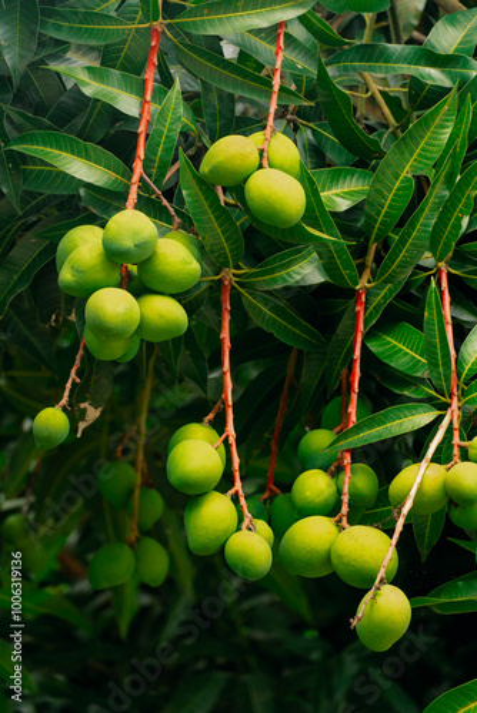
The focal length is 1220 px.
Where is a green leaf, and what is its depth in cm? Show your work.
Location: (404, 166)
Edges: (367, 231), (454, 91)
Span in pixels = √((454 − 367)² + (231 − 91)²) = 165 px
True span ≈ 21.2 cm
Distance = focal length × true span / span in pixels = 1220 × 21.2 / 165 = 156.8 cm
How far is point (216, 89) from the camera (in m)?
1.715
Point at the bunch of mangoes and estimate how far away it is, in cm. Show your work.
Location: (259, 181)
Edges: (214, 143), (304, 208)
Span in pixels = √((304 − 214)² + (208 − 143)²) = 111 px
True span ≈ 13.3 cm
Distance = focal length × true span / span in pixels = 1220 × 13.3 / 111 = 146.2 cm
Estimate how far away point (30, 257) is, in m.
1.793
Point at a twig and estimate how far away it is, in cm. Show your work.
Location: (229, 398)
Edges: (223, 270), (243, 526)
Span in pixels = √((243 − 223)² + (526 − 270)²) = 257 px
True span ≈ 34.3 cm
Distance = focal length × true span / span in pixels = 1220 × 34.3 / 257 = 162.8 cm
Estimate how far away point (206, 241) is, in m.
1.585
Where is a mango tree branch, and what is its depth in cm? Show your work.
Location: (403, 515)
Edges: (352, 626), (449, 409)
Span in pixels = √((449 − 352)² + (626 − 409)²) = 238 px
True span ≈ 26.0 cm
Distance = focal length × true span / span in pixels = 1220 × 26.0 / 238 = 133.3 cm
